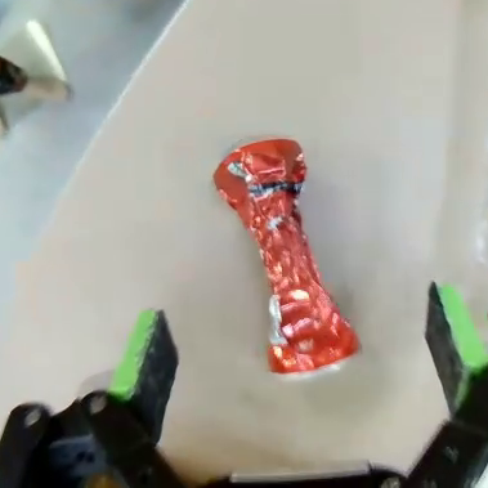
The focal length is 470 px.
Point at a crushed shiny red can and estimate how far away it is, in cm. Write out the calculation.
Pixel: (259, 178)
Opposite edges: (251, 143), (318, 369)
Apparent span = sqrt((318 - 251)^2 + (369 - 143)^2) = 236 px
Actual span: about 11.8 cm
Depth = focal length * actual span / apparent span = 470 * 11.8 / 236 = 23.5 cm
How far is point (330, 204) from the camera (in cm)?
27.7
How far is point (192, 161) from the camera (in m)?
0.29
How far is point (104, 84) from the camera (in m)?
1.25
